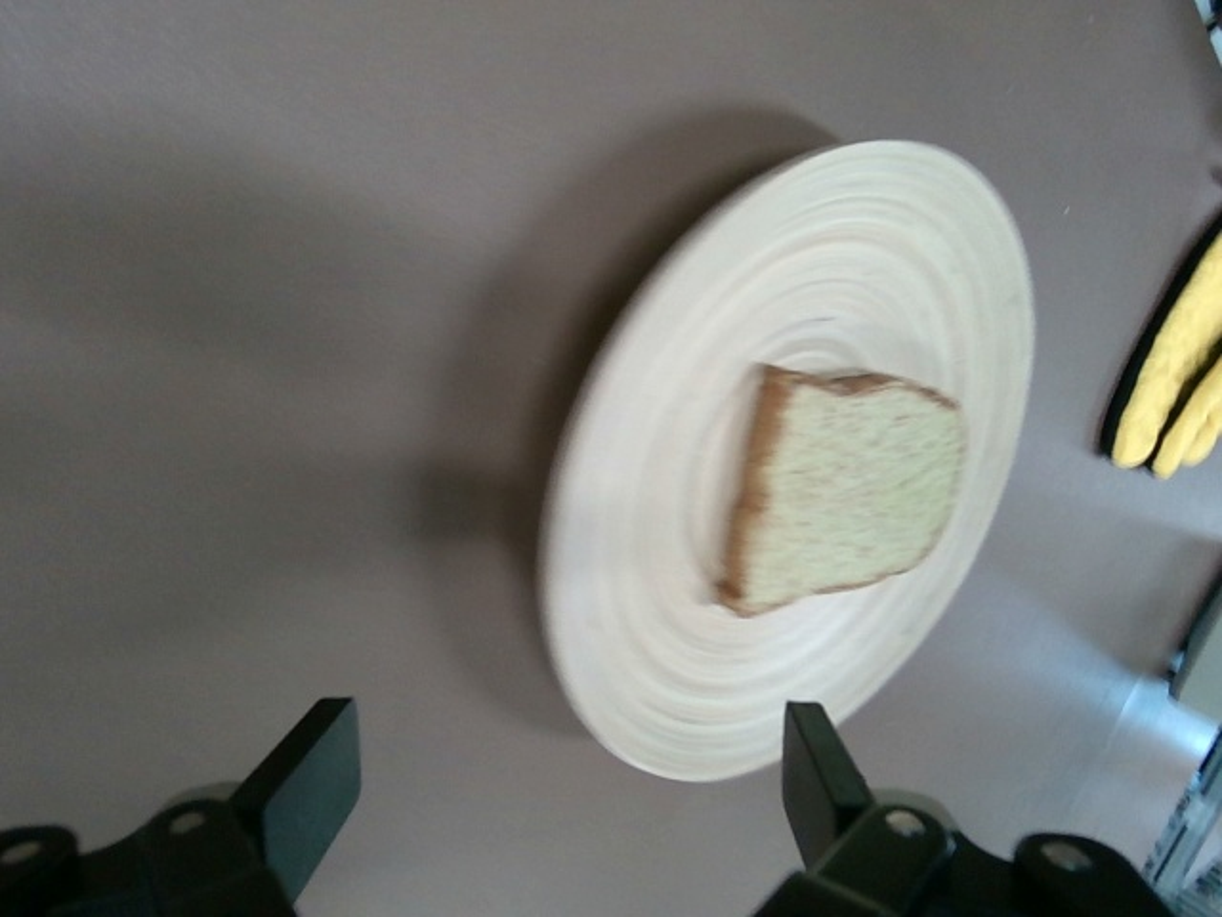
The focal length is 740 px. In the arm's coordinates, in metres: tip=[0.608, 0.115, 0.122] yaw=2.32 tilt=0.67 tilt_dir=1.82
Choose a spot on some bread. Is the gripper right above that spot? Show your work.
Bread: at (854, 457)
Where the gripper would land: (382, 535)
Offset right in the picture ≈ 0.220 m
Offset up in the picture ≈ -0.015 m (as if seen from straight overhead; perspective puts the point's pixel above the landing spot)
Picture right, in the arm's axes = (cos(yaw), sin(yaw)) = (cos(2.32), sin(2.32)) = (-0.681, 0.732)
Picture up, in the arm's axes = (-sin(yaw), cos(yaw)) = (-0.732, -0.681)
Move = offset right × picture right + offset up × picture up = 0.220 × (-0.681, 0.732) + (-0.015) × (-0.732, -0.681) = (-0.139, 0.171) m
Goal = tip + move = (0.608, 0.115) + (-0.139, 0.171) = (0.469, 0.286) m
Distance to move = √((-0.139)² + 0.171²) = 0.220 m
Lined up (within 0.02 m)? 0.220 ≥ 0.02, so no
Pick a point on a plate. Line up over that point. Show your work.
Plate: at (871, 256)
Where the gripper would land: (382, 535)
Offset right in the picture ≈ 0.224 m
Offset up in the picture ≈ 0.079 m
Picture right, in the arm's axes = (cos(yaw), sin(yaw)) = (cos(2.32), sin(2.32)) = (-0.681, 0.732)
Picture up, in the arm's axes = (-sin(yaw), cos(yaw)) = (-0.732, -0.681)
Move = offset right × picture right + offset up × picture up = 0.224 × (-0.681, 0.732) + 0.079 × (-0.732, -0.681) = (-0.210, 0.110) m
Goal = tip + move = (0.608, 0.115) + (-0.210, 0.110) = (0.398, 0.225) m
Distance to move = √((-0.210)² + 0.110²) = 0.237 m
Already lined up (within 0.02 m)? 0.237 ≥ 0.02, so no
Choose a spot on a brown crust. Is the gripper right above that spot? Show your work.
Brown crust: at (778, 383)
Where the gripper would land: (382, 535)
Offset right in the picture ≈ 0.172 m
Offset up in the picture ≈ 0.029 m
Picture right, in the arm's axes = (cos(yaw), sin(yaw)) = (cos(2.32), sin(2.32)) = (-0.681, 0.732)
Picture up, in the arm's axes = (-sin(yaw), cos(yaw)) = (-0.732, -0.681)
Move = offset right × picture right + offset up × picture up = 0.172 × (-0.681, 0.732) + 0.029 × (-0.732, -0.681) = (-0.138, 0.106) m
Goal = tip + move = (0.608, 0.115) + (-0.138, 0.106) = (0.470, 0.221) m
Distance to move = √((-0.138)² + 0.106²) = 0.174 m
Lined up (within 0.02 m)? 0.174 ≥ 0.02, so no
